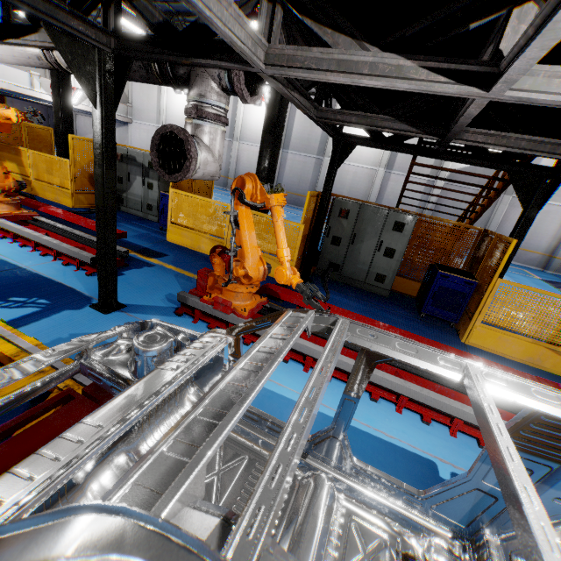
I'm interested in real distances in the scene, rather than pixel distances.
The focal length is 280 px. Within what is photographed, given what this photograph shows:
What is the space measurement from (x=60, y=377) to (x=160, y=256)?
503cm

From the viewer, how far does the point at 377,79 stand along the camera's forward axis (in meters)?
2.35

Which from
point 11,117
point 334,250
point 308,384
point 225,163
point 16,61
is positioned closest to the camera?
point 308,384

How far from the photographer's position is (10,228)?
588 centimetres

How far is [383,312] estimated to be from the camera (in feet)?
21.5

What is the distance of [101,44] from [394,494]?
5211mm

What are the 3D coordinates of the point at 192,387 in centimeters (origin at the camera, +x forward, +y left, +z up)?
(256, 80, -98)

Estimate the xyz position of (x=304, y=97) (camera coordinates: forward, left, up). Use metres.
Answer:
(3.90, -0.34, 2.54)

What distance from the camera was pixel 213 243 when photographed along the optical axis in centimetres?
766

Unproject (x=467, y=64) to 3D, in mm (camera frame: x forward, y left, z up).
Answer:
(2117, -1413, 1631)

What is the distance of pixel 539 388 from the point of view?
135cm

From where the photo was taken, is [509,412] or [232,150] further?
[232,150]

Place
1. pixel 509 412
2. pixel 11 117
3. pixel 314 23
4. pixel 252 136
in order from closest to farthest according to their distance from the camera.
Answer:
pixel 314 23, pixel 509 412, pixel 11 117, pixel 252 136

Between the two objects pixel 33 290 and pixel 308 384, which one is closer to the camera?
pixel 308 384

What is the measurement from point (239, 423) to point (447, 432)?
8.91ft

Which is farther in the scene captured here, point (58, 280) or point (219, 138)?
point (58, 280)

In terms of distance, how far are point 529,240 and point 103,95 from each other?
2330 cm

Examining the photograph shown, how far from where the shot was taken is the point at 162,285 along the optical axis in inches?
219

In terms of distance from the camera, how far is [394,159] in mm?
19656

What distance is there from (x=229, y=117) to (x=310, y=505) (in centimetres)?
2655

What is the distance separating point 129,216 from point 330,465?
10.3 metres

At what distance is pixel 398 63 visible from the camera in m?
2.30

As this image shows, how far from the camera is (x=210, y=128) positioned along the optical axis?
3.29 m
